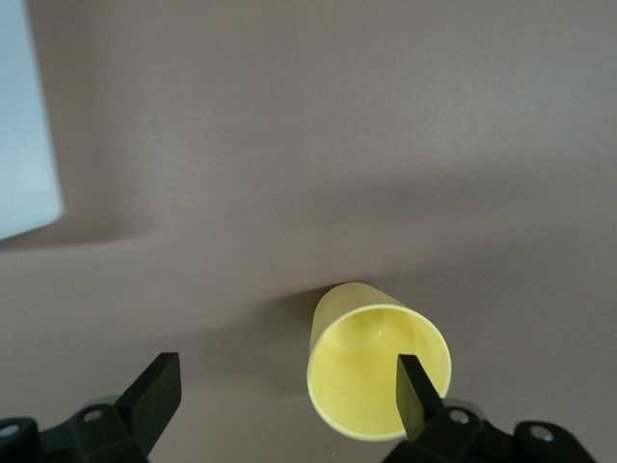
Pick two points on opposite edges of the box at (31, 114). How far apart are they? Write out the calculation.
True size ≈ 12.6 cm
Opposite edges: (31, 32), (31, 230)
Apparent size = 230 − 32 = 198 px
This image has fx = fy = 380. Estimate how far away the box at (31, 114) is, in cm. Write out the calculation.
Distance from the camera = focal length × true size ÷ apparent size = 380 × 12.6 ÷ 198 = 24.2 cm
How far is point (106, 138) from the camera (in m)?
0.247
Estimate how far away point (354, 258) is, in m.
0.271
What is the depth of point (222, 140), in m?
0.253
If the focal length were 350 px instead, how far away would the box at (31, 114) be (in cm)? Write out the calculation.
Distance from the camera = focal length × true size ÷ apparent size = 350 × 12.6 ÷ 198 = 22.3 cm
